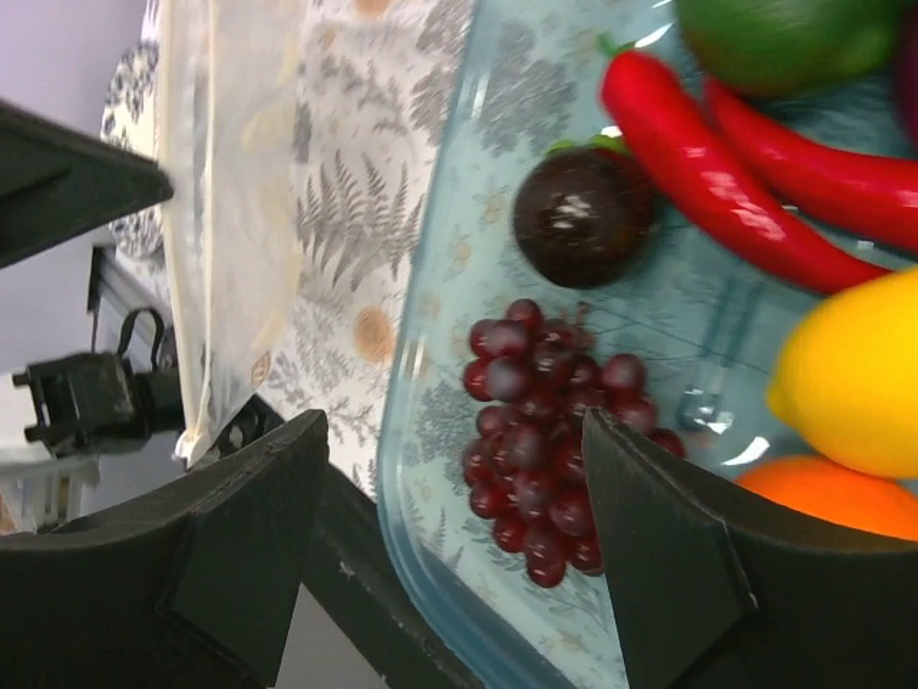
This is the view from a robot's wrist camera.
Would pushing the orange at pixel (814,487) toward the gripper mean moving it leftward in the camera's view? yes
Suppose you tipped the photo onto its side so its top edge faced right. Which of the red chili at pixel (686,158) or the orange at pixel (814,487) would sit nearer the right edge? the red chili
